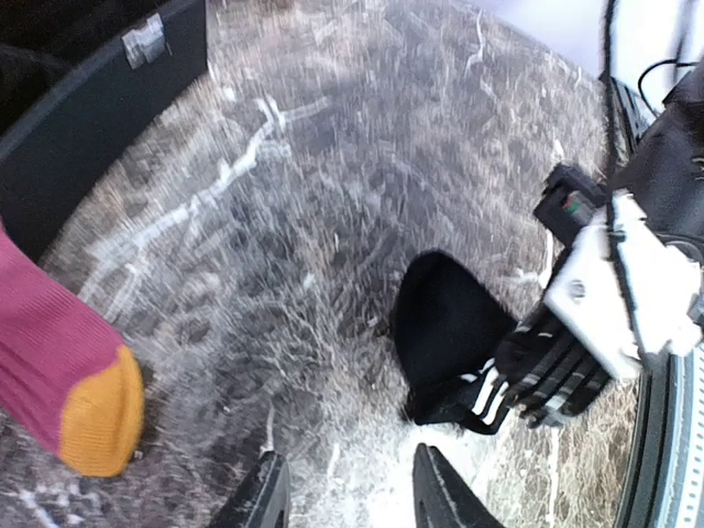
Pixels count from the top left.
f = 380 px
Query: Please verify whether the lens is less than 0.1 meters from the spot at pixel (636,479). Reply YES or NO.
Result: NO
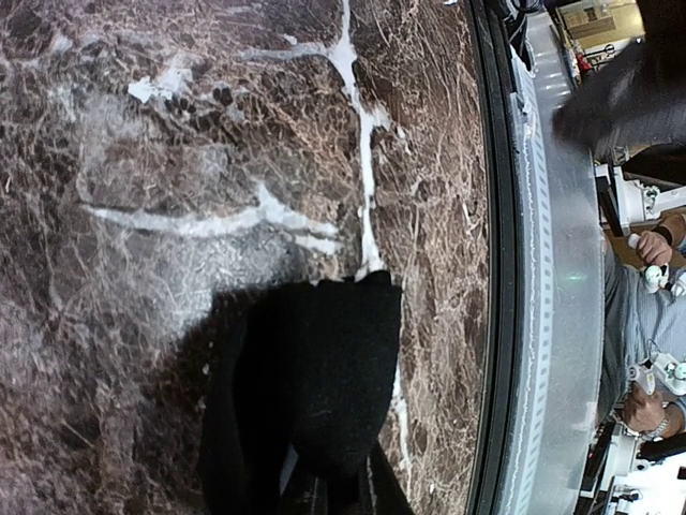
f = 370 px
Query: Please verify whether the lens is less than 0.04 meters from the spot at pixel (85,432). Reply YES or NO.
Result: NO
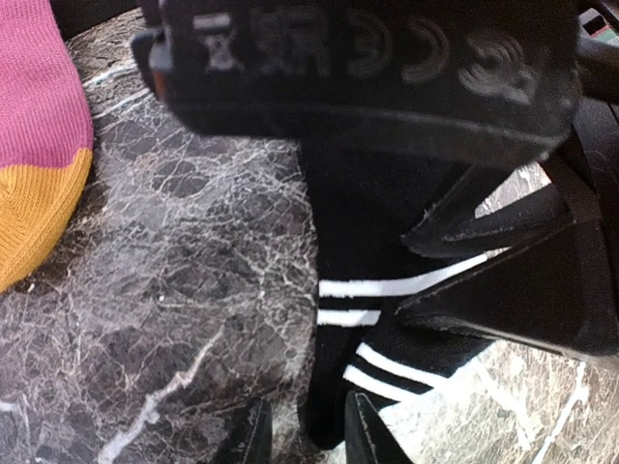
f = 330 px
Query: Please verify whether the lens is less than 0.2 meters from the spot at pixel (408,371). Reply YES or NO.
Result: YES
